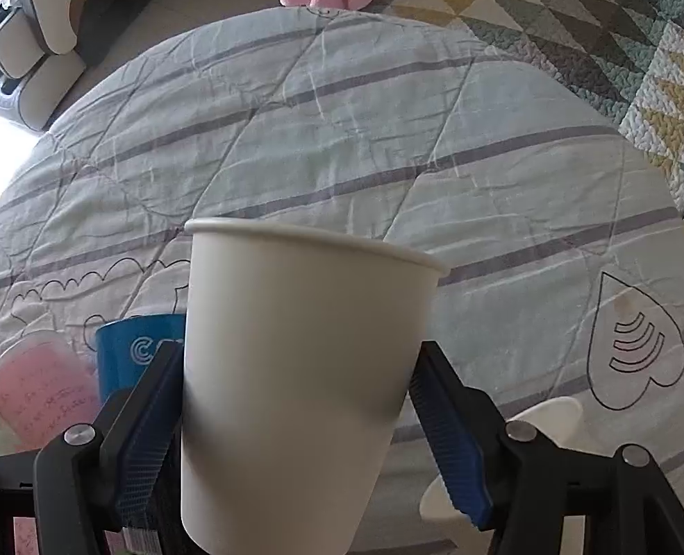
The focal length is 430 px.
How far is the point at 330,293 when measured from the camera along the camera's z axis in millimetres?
85

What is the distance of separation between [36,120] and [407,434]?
1706mm

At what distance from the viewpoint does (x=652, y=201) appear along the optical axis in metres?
0.195

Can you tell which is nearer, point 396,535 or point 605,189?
point 396,535

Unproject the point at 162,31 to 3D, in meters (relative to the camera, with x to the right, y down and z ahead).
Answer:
(-0.657, -0.917, 1.306)

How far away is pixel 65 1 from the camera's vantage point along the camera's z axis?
100.9 cm

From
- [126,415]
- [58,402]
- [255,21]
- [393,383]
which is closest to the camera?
[126,415]

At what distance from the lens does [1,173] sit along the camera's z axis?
4.289ft

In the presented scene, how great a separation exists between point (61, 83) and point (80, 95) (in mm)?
100

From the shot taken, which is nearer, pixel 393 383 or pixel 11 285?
pixel 393 383

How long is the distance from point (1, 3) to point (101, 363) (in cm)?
170.0

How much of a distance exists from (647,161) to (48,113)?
5.811 ft

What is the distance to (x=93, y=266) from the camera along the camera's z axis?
24.0cm

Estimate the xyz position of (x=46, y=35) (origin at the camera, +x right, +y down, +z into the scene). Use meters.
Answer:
(-0.995, -0.817, 1.026)

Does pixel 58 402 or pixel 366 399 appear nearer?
pixel 366 399

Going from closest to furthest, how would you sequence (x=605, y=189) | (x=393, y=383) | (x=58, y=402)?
(x=393, y=383), (x=58, y=402), (x=605, y=189)

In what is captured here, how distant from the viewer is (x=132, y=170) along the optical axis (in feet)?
0.831

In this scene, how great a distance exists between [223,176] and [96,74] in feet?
5.068

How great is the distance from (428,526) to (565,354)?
0.102m

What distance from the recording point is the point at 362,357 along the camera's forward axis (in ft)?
0.295

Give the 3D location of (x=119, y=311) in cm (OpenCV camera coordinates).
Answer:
(-13.1, 2.2, 22.9)

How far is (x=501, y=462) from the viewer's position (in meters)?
0.073

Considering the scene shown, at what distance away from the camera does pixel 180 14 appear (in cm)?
131.6
